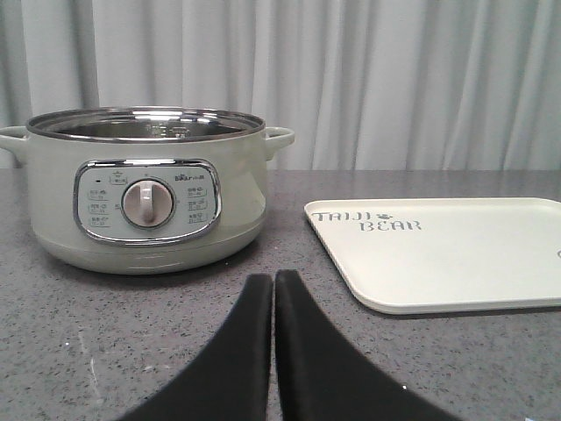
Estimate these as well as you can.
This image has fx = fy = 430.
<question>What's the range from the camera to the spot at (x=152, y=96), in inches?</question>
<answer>approx. 30.9 in</answer>
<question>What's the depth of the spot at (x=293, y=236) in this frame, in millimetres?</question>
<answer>approx. 516 mm</answer>
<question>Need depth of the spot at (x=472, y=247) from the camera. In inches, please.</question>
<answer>approx. 19.2 in</answer>
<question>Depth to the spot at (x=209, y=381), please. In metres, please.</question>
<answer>approx. 0.068 m</answer>
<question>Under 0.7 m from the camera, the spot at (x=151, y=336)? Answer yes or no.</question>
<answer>yes</answer>
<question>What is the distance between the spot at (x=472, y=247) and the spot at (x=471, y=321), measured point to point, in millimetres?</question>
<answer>approx. 152 mm</answer>
